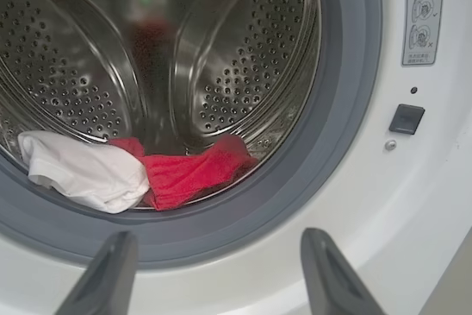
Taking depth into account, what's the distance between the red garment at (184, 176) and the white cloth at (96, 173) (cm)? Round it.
8 cm

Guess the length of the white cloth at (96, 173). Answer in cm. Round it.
12 cm

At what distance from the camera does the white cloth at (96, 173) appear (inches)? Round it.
16 in

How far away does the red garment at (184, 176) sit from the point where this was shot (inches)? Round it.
16 in

